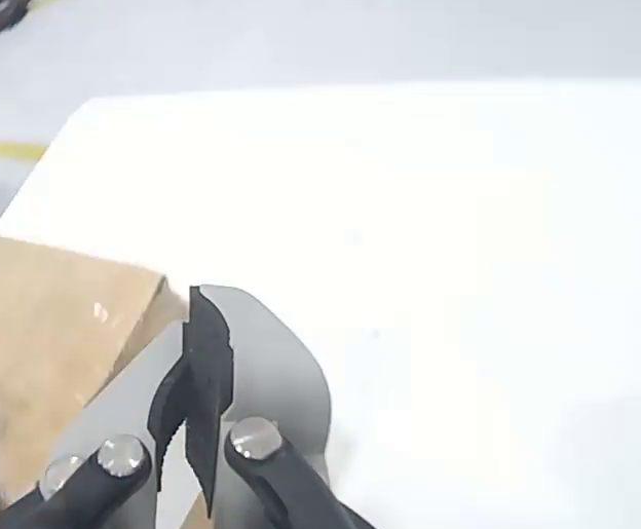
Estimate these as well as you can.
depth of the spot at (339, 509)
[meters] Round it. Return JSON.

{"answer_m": 0.07}

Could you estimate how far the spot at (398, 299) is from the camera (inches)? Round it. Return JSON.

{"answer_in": 13}

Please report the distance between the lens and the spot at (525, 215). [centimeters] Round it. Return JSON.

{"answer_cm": 34}

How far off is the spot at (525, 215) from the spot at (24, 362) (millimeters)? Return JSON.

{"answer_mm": 304}

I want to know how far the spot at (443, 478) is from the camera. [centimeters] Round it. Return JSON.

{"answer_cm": 27}

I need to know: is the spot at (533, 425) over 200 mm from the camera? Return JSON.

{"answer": true}

